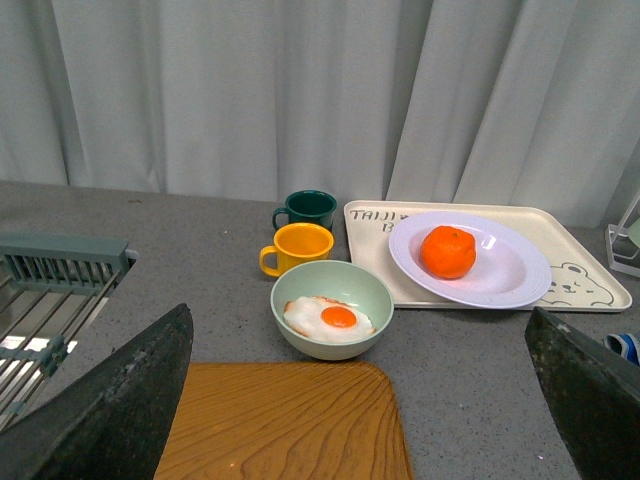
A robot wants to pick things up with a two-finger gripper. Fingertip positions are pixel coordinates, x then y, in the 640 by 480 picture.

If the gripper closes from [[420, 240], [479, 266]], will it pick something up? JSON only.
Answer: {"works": true}

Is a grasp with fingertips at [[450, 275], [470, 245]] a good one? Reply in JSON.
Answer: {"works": true}

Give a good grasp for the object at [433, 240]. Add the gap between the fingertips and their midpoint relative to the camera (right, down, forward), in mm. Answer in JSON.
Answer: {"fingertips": [[416, 245], [481, 263]], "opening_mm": 90, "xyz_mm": [180, 12, 558]}

